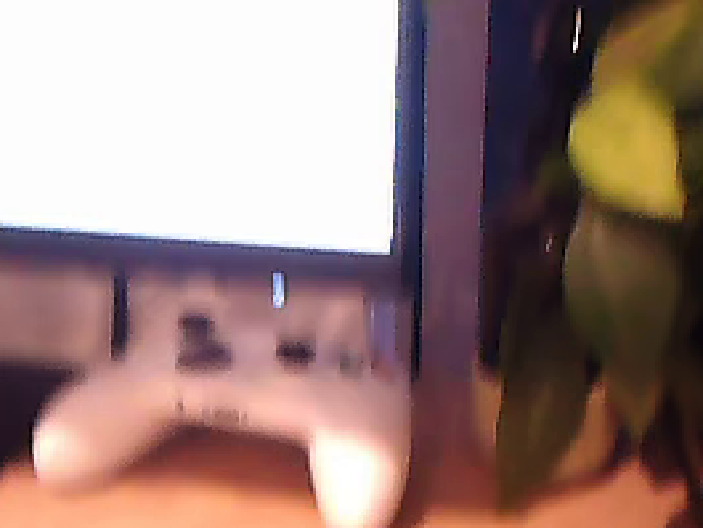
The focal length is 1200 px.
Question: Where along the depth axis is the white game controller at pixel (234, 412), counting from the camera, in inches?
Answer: 19.0 in

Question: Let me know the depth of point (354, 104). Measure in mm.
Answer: 377 mm

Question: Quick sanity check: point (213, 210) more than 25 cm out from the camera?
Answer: yep

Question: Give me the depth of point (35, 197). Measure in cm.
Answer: 42.0 cm

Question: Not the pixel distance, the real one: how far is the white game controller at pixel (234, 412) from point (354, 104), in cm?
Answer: 15.8 cm

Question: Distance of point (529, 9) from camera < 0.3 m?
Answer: nope

